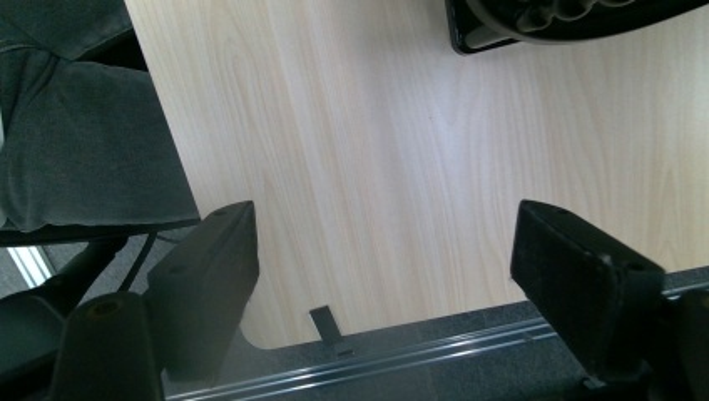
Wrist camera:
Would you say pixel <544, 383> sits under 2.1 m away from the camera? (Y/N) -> Y
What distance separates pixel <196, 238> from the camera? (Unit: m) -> Looks like 0.079 m.
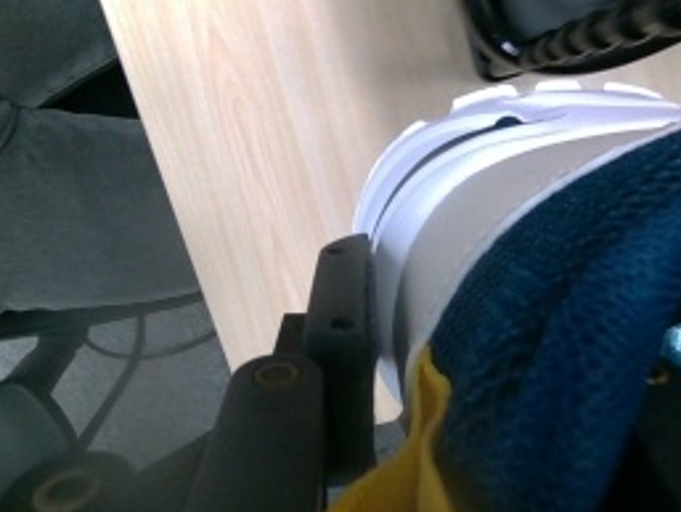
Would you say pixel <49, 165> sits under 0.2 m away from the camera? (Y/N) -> N
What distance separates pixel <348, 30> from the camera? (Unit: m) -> Looks like 0.412 m.
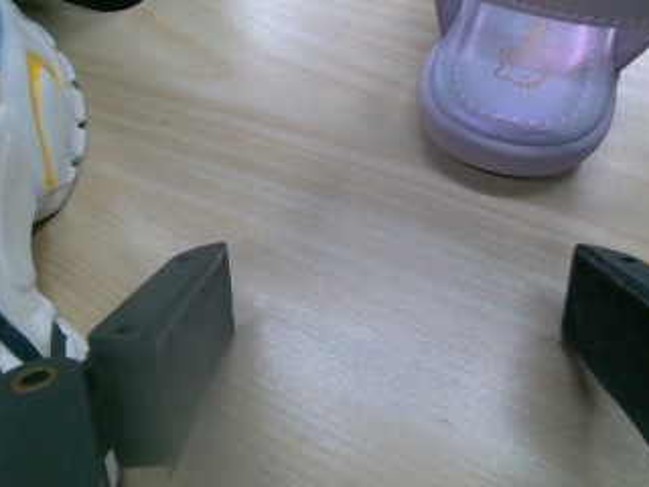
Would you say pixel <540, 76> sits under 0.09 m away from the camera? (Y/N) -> N
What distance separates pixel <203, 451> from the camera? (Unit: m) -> Looks like 0.096 m.
